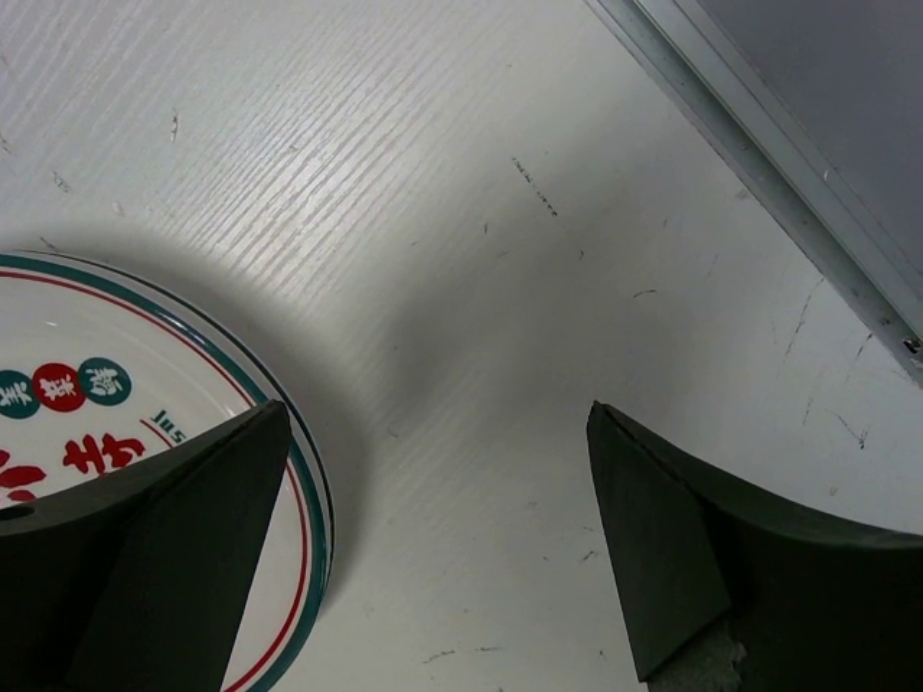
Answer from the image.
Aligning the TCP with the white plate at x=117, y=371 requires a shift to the left.
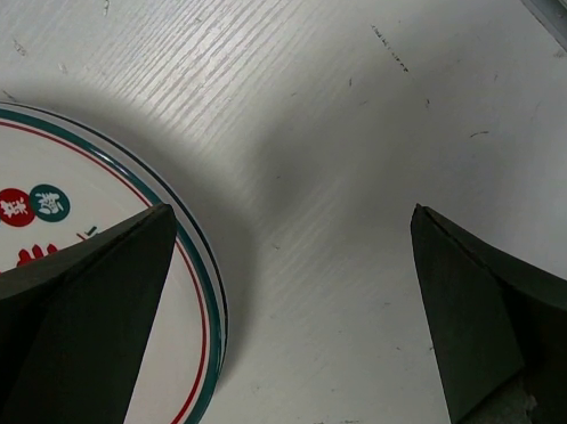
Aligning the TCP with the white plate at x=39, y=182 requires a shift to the left.
